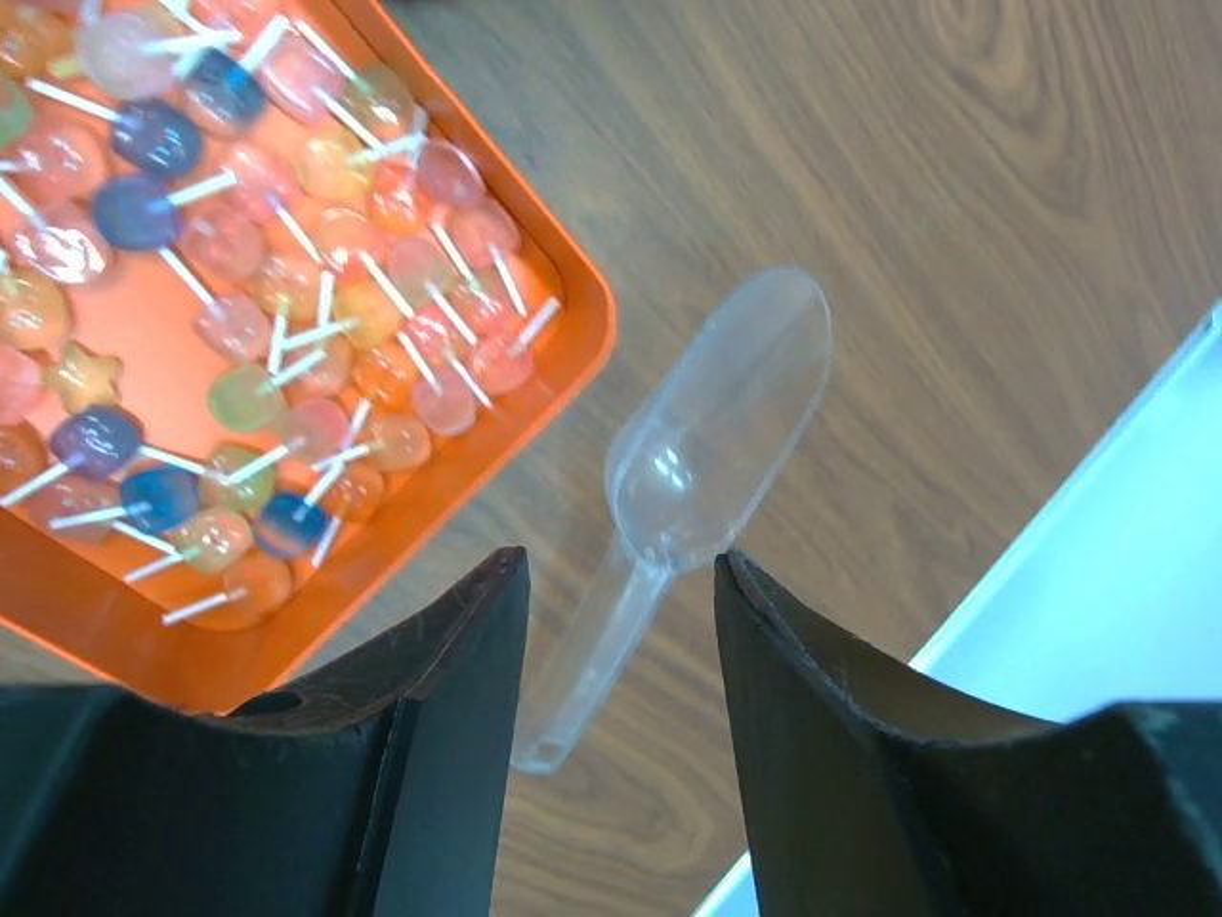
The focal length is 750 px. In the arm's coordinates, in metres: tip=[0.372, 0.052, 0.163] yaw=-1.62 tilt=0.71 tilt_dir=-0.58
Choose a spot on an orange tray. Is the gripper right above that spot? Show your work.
Orange tray: at (65, 600)
Going straight down, the gripper lands at: (494, 444)
Gap right in the picture ~ -0.126 m
Gap up in the picture ~ -0.039 m
Picture right, in the arm's axes = (cos(yaw), sin(yaw)) = (cos(-1.62), sin(-1.62)) = (-0.049, -0.999)
Picture up, in the arm's axes = (-sin(yaw), cos(yaw)) = (0.999, -0.049)
Move = gap right * picture right + gap up * picture up = -0.126 * (-0.049, -0.999) + (-0.039) * (0.999, -0.049) = (-0.033, 0.128) m
Goal = tip + move = (0.372, 0.052) + (-0.033, 0.128) = (0.339, 0.180) m
Length of the move = sqrt((-0.033)**2 + 0.128**2) = 0.132 m
Lined up (within 0.02 m)? 0.132 >= 0.02, so no
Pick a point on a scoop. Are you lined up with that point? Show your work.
Scoop: at (697, 457)
Going straight down, the gripper lands at: (494, 444)
Gap right in the picture ~ 0.098 m
Gap up in the picture ~ -0.026 m
Picture right, in the arm's axes = (cos(yaw), sin(yaw)) = (cos(-1.62), sin(-1.62)) = (-0.049, -0.999)
Picture up, in the arm's axes = (-sin(yaw), cos(yaw)) = (0.999, -0.049)
Move = gap right * picture right + gap up * picture up = 0.098 * (-0.049, -0.999) + (-0.026) * (0.999, -0.049) = (-0.031, -0.097) m
Goal = tip + move = (0.372, 0.052) + (-0.031, -0.097) = (0.341, -0.045) m
Length of the move = sqrt((-0.031)**2 + (-0.097)**2) = 0.102 m
Lined up (within 0.02 m)? 0.102 >= 0.02, so no
